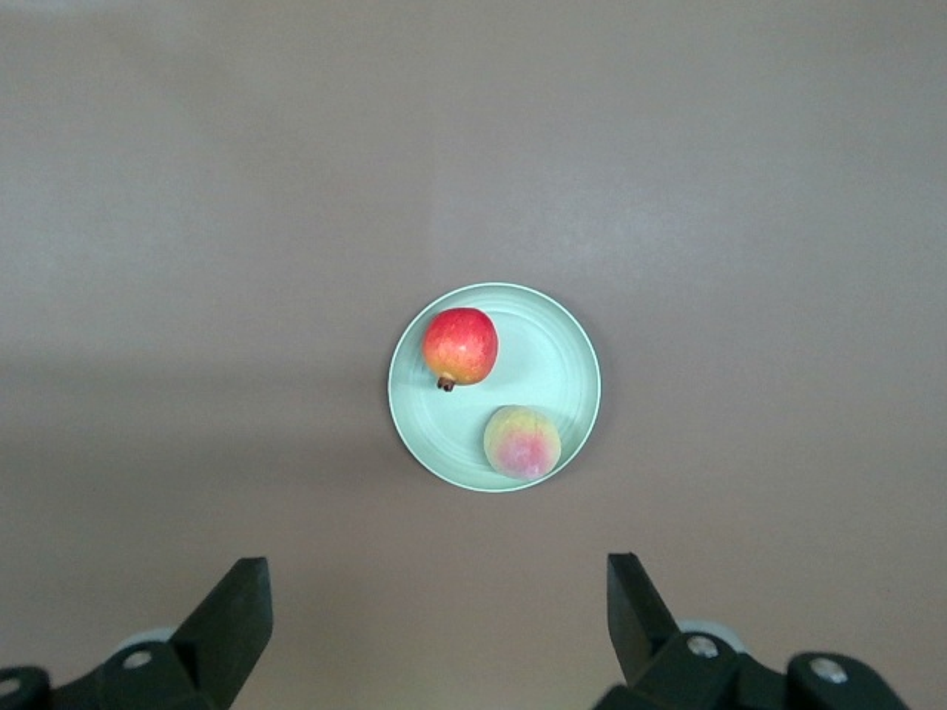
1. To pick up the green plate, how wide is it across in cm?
22.6 centimetres
